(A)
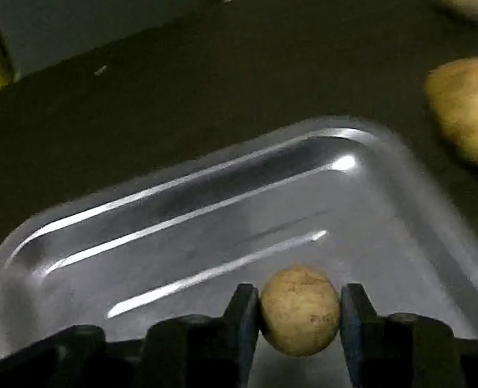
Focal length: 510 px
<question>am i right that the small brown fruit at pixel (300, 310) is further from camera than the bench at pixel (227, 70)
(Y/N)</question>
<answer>N</answer>
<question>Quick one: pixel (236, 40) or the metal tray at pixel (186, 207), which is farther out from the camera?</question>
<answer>pixel (236, 40)</answer>
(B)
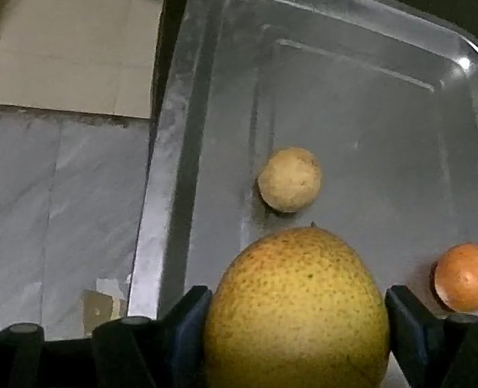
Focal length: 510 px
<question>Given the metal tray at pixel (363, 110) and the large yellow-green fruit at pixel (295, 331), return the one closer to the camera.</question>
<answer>the large yellow-green fruit</answer>
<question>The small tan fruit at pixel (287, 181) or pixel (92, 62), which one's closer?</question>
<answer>the small tan fruit at pixel (287, 181)</answer>
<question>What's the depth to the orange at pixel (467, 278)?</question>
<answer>approximately 21.0 cm</answer>
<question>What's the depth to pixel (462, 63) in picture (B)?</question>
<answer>approximately 31.2 cm</answer>
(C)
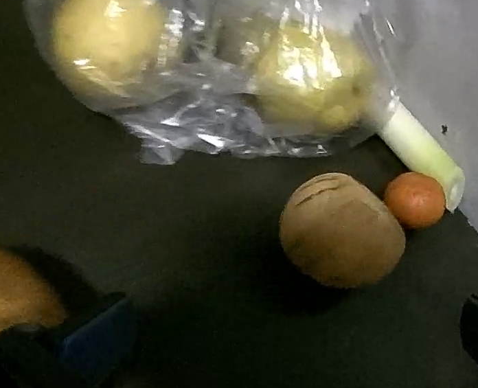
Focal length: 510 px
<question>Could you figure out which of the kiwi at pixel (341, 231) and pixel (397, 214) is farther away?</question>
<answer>pixel (397, 214)</answer>
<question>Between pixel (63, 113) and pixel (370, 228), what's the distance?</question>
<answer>approximately 15.9 cm</answer>
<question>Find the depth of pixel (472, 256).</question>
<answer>approximately 24.4 cm</answer>
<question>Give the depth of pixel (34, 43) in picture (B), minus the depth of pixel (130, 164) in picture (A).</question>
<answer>86.3 cm</answer>
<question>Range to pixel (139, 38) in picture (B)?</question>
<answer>approximately 121.9 cm</answer>
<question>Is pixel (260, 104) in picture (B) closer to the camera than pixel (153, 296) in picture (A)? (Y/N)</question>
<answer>N</answer>
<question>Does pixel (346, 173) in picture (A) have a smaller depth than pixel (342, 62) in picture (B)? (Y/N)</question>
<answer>Y</answer>
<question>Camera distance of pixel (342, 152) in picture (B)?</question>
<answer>approximately 25.3 cm</answer>
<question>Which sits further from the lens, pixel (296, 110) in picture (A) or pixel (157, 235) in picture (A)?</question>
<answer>pixel (296, 110) in picture (A)</answer>
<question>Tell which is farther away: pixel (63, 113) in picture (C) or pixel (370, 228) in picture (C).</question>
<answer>pixel (63, 113) in picture (C)</answer>
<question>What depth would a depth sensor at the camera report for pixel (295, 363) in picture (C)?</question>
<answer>approximately 20.7 cm</answer>
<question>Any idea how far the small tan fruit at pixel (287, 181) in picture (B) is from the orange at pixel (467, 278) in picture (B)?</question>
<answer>approximately 9.3 cm</answer>
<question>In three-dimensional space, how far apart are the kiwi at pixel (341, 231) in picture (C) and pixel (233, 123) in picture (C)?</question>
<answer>approximately 8.2 cm</answer>
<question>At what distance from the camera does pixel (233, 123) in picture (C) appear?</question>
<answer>approximately 24.3 cm</answer>
